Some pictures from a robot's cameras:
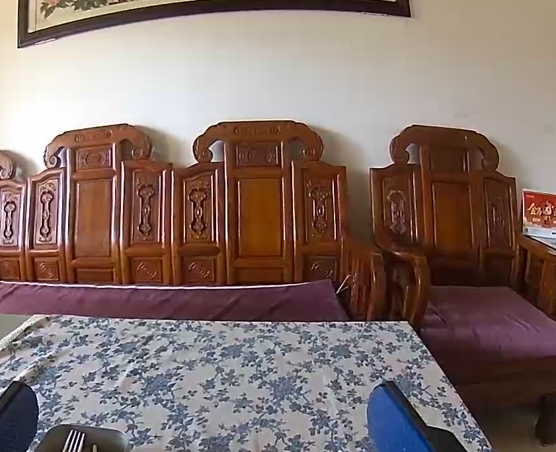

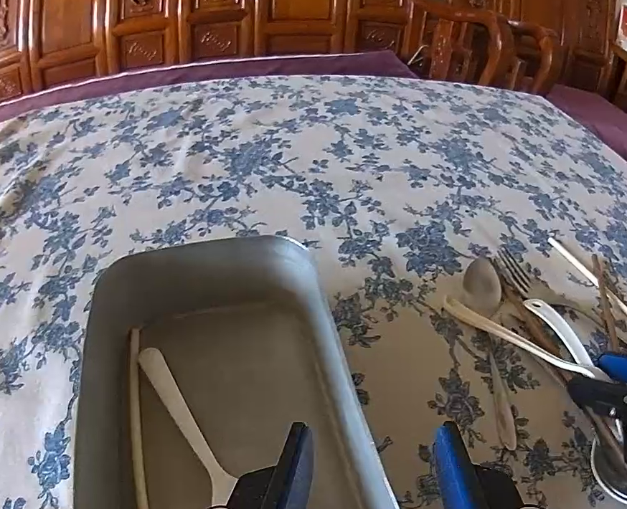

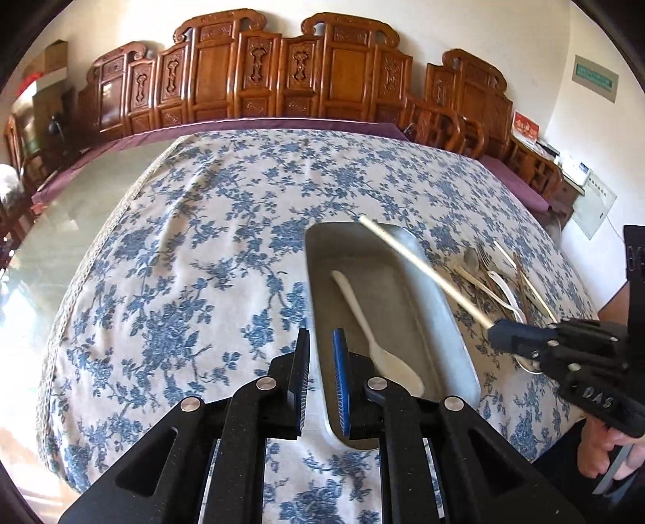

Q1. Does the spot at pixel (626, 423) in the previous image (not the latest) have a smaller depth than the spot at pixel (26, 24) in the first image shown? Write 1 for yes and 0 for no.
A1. 1

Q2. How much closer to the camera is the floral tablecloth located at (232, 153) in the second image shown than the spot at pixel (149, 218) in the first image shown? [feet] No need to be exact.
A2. 4 feet

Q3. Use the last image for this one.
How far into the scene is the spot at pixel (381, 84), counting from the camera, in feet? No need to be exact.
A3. 3 feet

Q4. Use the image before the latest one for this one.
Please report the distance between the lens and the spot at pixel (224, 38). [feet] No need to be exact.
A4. 4 feet

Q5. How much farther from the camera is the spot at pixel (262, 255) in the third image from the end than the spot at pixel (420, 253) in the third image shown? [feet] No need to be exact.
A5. 4 feet

